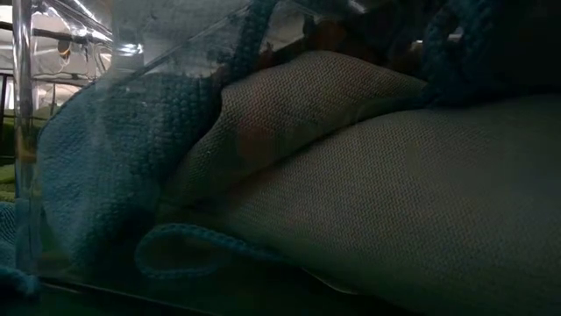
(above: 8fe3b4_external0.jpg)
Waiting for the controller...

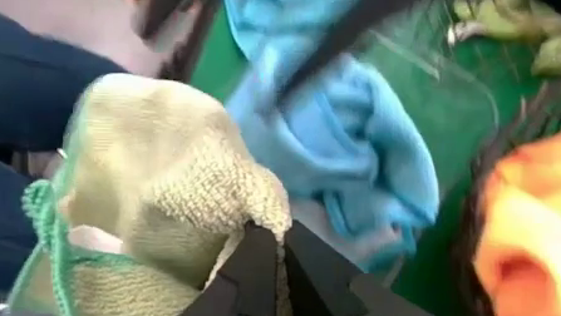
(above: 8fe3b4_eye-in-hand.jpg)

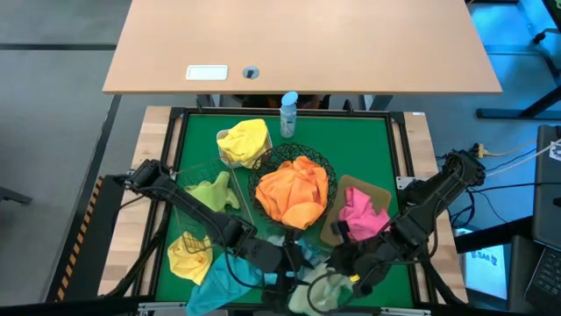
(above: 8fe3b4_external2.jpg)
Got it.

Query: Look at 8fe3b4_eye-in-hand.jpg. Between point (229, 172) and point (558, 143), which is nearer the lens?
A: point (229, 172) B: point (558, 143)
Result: A: point (229, 172)
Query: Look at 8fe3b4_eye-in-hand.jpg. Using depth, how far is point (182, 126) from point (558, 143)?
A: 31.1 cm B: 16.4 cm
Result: A: 31.1 cm
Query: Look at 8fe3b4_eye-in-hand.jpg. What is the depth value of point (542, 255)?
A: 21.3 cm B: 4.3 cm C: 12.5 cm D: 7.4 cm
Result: A: 21.3 cm
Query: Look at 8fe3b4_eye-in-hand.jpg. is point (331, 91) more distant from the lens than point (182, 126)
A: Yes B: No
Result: A: Yes
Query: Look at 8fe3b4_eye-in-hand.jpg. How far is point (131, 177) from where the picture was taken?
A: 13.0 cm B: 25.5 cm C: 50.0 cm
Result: A: 13.0 cm
